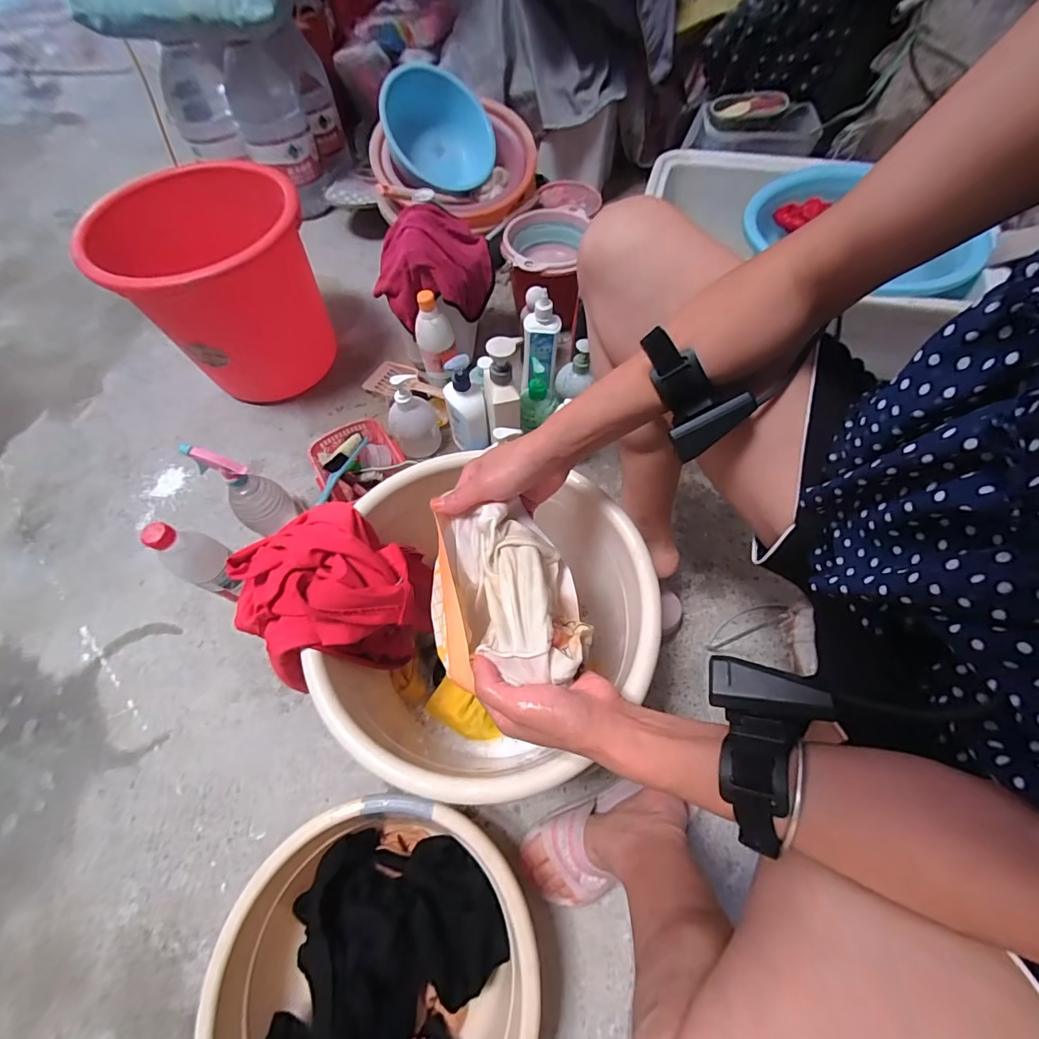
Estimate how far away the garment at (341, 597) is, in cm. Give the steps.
Edge pixels: (226, 573), (431, 573)
True size: about 21.5 cm
Size in pixels = 431 - 226 = 205 px
Focal length: about 460 px
Depth = focal length * true size / size in pixels = 460 * 21.5 / 205 = 48.2 cm
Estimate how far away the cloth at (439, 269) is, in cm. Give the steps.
Edge pixels: (412, 204), (412, 335)
True size: about 23.2 cm
Size in pixels = 335 - 204 = 131 px
Depth = focal length * true size / size in pixels = 460 * 23.2 / 131 = 81.5 cm
